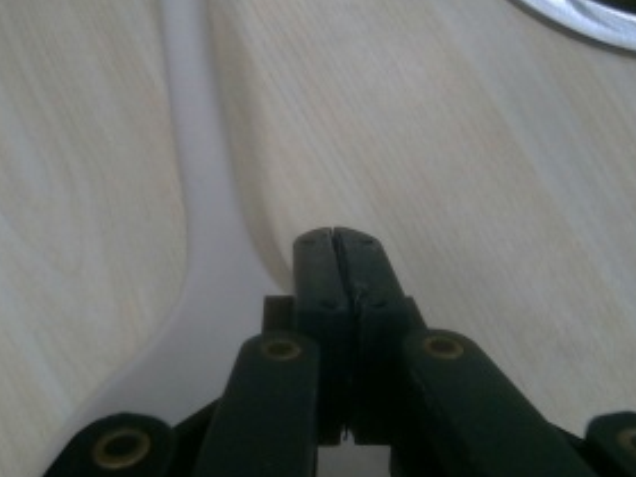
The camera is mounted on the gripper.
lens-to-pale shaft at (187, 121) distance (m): 0.143
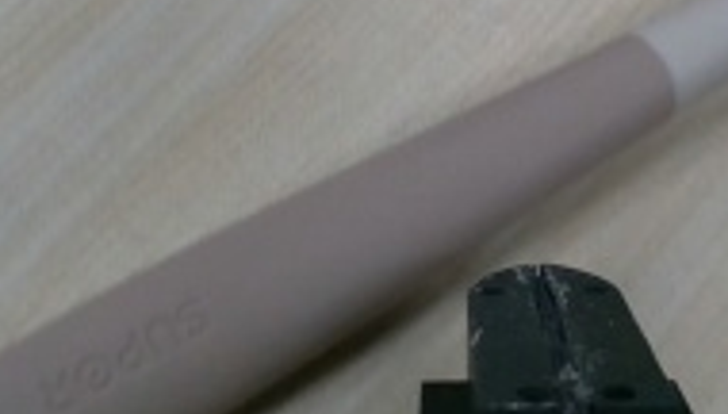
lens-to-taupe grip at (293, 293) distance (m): 0.118
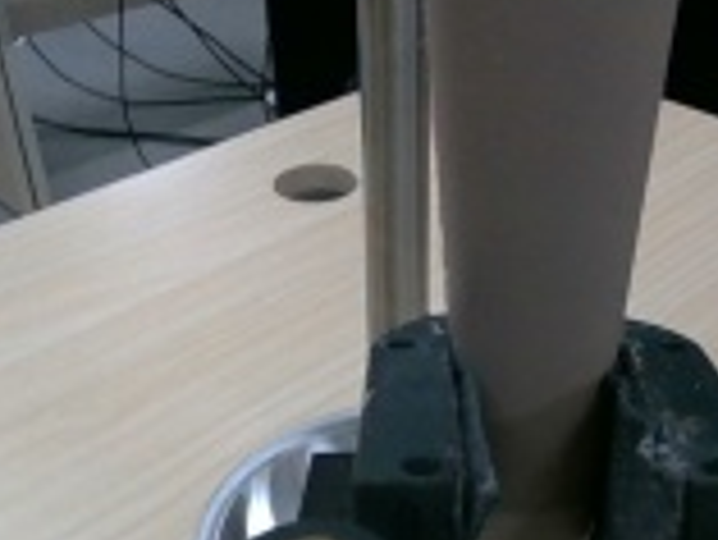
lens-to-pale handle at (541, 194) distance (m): 0.079
